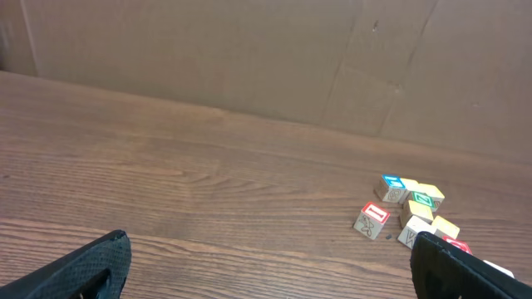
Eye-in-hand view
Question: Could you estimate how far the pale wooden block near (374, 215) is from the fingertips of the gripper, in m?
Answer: Distance is 0.29 m.

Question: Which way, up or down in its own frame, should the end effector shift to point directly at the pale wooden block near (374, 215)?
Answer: Shift down.

